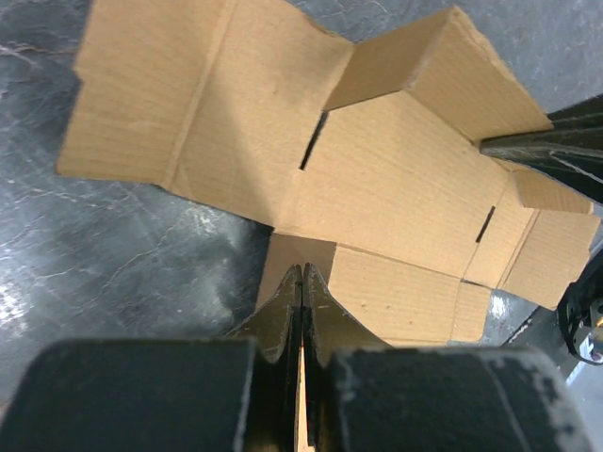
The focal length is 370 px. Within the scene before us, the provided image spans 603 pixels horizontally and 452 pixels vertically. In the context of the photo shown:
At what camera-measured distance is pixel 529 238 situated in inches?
12.12

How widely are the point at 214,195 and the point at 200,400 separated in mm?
139

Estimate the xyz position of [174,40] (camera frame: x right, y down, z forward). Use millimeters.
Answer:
(-46, -64, 126)

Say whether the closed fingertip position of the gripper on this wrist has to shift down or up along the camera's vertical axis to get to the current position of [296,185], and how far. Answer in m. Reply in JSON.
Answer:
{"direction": "up", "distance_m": 0.039}

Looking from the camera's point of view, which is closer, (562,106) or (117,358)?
(117,358)

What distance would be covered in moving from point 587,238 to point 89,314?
34.7 cm

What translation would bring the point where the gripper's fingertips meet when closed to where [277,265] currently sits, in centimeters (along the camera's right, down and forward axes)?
(-1.2, -0.1, 2.9)

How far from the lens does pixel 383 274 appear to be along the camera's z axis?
0.23 m

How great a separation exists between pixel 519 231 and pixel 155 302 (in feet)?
0.92

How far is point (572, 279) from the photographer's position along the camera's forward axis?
30.1 cm

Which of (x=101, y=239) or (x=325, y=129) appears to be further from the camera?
(x=325, y=129)

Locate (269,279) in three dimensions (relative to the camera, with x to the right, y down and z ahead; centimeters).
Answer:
(-1.8, 2.6, 18.2)

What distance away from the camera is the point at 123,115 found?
0.12 meters

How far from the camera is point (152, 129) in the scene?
13.4 cm

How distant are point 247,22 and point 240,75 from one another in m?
0.02

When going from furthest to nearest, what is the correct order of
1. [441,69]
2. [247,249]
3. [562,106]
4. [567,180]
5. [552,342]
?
[552,342] → [562,106] → [567,180] → [247,249] → [441,69]

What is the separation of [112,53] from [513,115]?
0.18 meters

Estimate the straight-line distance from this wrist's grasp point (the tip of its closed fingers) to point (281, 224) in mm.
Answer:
36

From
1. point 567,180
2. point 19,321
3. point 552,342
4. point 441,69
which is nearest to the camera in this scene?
point 19,321

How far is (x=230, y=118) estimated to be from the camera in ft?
0.50

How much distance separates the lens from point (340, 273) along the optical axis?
0.21m

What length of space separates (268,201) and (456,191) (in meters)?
0.14

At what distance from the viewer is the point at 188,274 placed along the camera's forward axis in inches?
6.62

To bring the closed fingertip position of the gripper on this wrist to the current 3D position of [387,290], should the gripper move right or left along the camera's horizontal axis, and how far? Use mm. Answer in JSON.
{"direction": "right", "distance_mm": 53}

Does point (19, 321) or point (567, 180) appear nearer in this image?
point (19, 321)

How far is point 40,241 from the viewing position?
0.447 ft

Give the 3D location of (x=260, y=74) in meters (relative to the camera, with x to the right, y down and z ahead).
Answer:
(-0.019, -0.063, 0.152)
